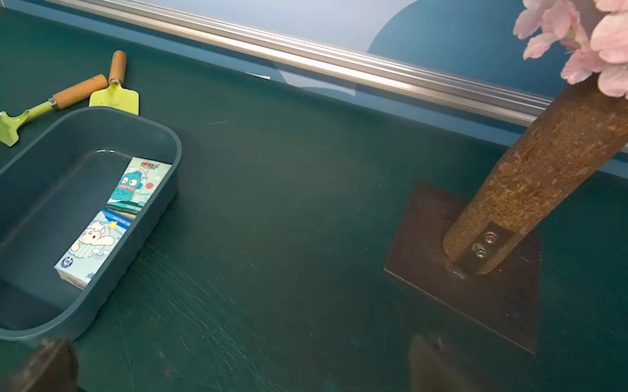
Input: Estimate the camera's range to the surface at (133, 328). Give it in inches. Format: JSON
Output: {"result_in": 13.0}
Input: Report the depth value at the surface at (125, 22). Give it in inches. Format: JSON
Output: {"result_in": 22.0}
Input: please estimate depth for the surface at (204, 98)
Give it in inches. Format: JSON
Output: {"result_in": 21.8}
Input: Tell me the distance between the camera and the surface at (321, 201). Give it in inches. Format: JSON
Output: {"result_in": 18.7}
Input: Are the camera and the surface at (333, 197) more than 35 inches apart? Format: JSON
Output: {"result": false}
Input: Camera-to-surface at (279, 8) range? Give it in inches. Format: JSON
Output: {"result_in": 21.3}
